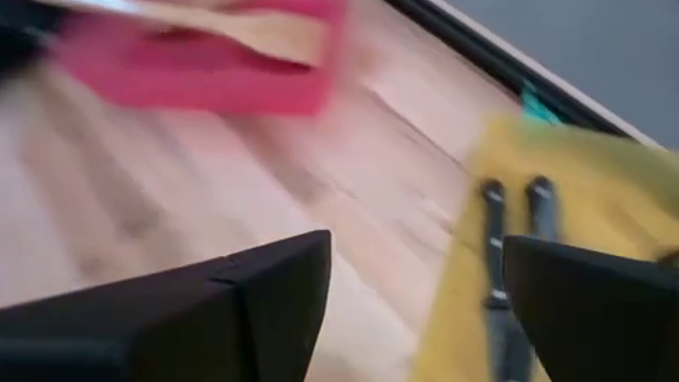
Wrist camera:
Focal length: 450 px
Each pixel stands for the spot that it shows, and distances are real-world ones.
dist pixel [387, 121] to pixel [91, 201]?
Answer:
Just about 11.3 in.
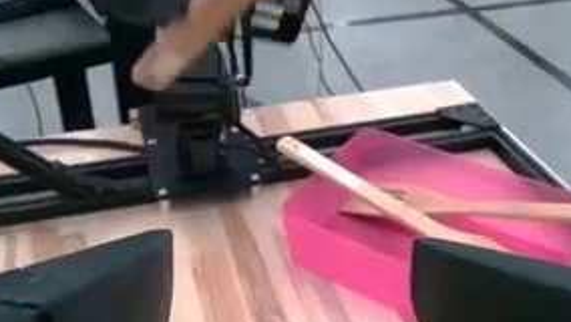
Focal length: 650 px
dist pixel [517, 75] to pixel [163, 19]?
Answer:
Just about 110.8 in.
